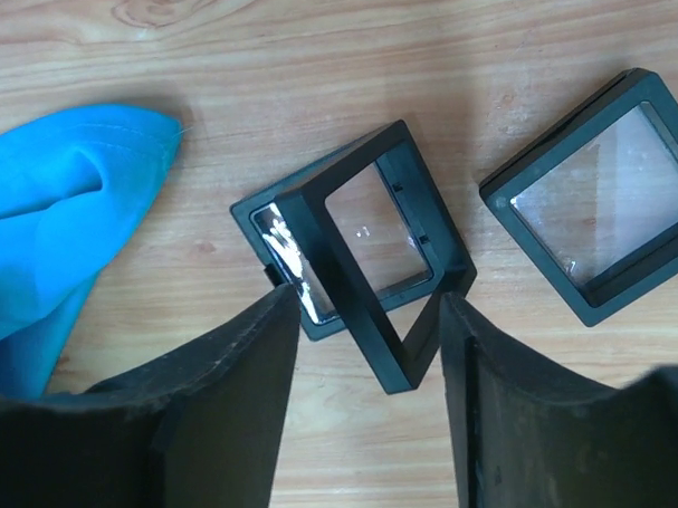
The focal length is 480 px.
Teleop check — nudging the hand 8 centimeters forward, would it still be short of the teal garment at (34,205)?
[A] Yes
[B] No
B
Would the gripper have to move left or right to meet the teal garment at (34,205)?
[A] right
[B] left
B
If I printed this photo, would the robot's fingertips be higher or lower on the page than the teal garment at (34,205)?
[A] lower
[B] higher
A
